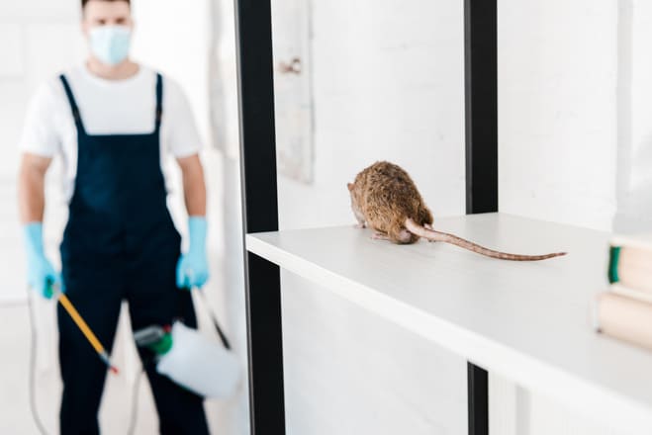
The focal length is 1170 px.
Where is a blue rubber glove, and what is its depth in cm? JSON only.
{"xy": [194, 257], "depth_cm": 379.8}
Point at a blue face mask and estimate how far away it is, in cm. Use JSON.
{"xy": [110, 43], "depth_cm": 374.5}
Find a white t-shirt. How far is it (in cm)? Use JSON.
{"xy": [107, 116], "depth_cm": 368.7}
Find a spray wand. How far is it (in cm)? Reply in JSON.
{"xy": [83, 326], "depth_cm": 360.9}
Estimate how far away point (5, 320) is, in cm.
502.2
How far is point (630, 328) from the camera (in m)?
1.67
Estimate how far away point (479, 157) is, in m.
2.15
